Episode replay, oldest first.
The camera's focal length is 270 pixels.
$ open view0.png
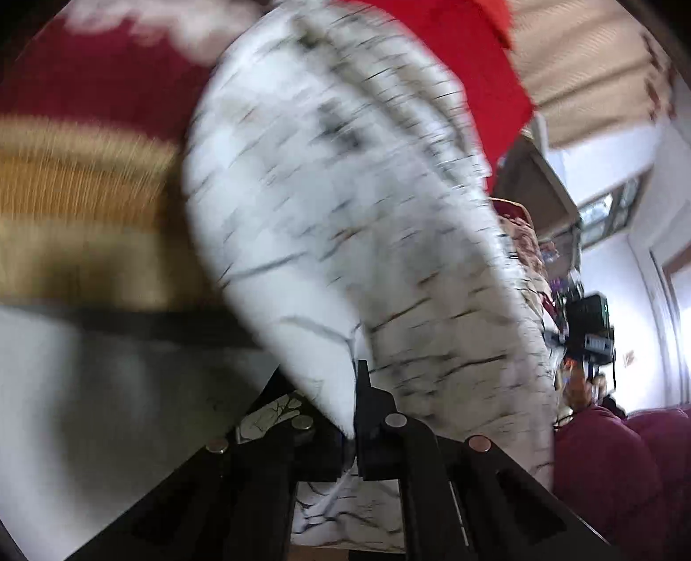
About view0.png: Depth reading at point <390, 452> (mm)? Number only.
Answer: 66
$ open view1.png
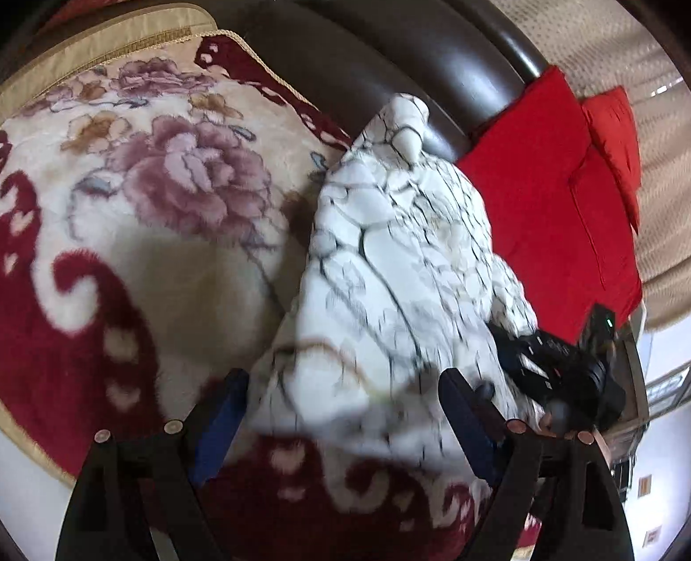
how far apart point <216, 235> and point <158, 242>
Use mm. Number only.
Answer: 43
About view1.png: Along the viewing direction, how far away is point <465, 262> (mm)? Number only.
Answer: 274
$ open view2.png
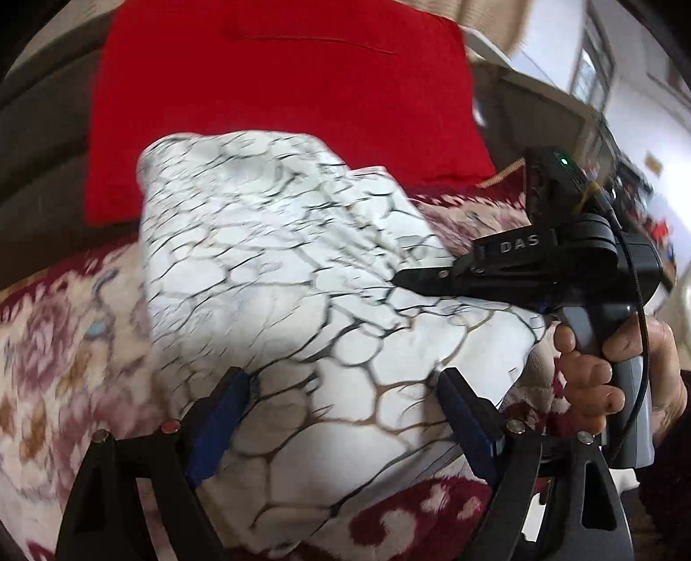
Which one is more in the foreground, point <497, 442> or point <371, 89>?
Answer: point <497, 442>
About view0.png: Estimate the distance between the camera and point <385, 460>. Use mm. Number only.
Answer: 63
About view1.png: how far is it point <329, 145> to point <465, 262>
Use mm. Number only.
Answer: 235
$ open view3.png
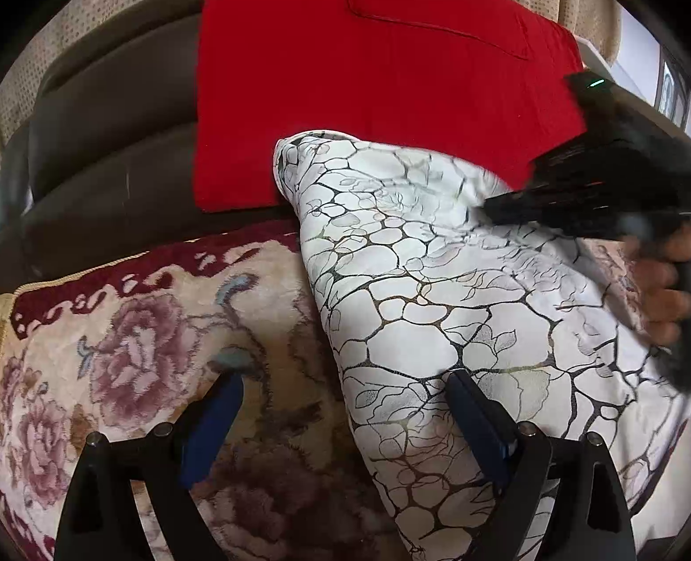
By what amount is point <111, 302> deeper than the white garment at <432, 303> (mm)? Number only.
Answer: 64
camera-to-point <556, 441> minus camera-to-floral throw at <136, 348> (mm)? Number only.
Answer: -109
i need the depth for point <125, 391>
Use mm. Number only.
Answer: 140
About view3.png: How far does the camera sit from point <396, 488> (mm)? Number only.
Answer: 92
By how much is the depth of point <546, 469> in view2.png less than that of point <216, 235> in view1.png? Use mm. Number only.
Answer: 125
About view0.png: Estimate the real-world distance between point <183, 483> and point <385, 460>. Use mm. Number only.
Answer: 54
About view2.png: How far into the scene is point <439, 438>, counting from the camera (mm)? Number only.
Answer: 90
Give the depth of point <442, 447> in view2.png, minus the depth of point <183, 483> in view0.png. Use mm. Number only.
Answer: 45
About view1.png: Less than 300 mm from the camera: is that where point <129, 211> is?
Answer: yep
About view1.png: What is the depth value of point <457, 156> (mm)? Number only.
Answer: 468
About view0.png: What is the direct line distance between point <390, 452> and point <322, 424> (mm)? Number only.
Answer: 23
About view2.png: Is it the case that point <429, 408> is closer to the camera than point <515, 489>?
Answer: nope
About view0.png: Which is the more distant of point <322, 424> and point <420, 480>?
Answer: point <322, 424>
